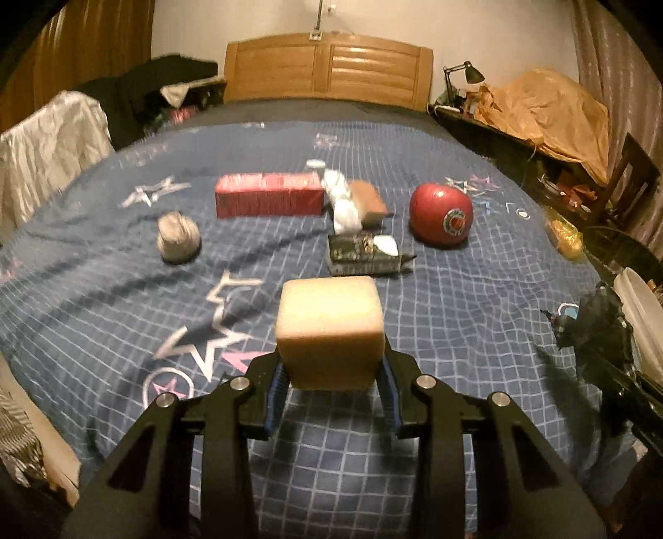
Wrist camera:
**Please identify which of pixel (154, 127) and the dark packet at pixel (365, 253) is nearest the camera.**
The dark packet at pixel (365, 253)

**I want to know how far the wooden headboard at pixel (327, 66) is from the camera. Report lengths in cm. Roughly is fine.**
134cm

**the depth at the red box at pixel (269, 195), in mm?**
284mm

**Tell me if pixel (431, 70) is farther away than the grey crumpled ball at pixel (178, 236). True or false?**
True

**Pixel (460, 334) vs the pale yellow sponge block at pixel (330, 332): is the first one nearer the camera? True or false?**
False

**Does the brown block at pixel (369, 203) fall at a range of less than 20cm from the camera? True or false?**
False

